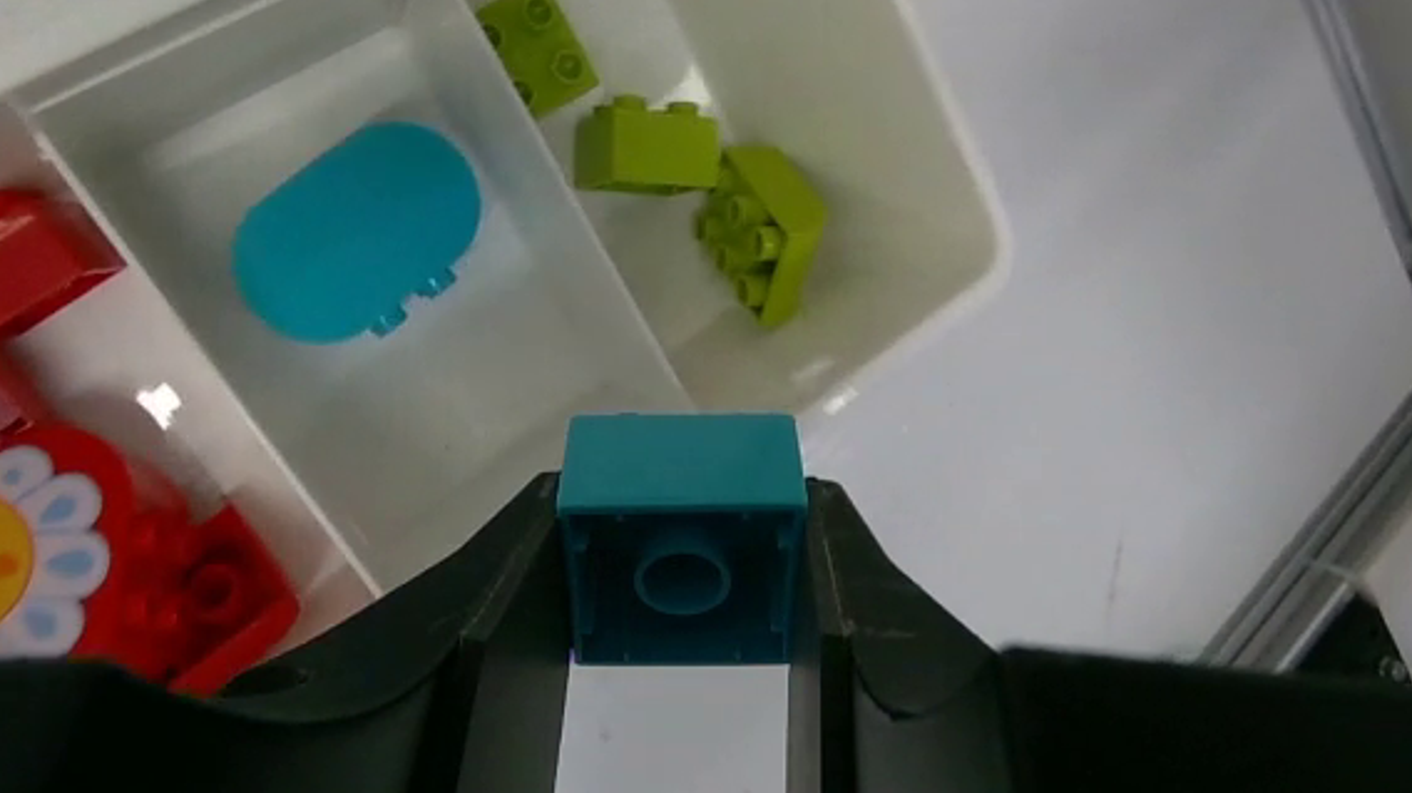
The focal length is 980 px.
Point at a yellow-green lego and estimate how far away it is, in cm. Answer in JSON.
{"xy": [761, 222], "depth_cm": 27.4}
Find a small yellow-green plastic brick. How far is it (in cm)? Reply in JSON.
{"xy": [523, 23], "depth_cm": 26.0}
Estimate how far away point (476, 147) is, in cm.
26.7
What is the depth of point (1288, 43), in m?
0.421
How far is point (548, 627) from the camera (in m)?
0.127
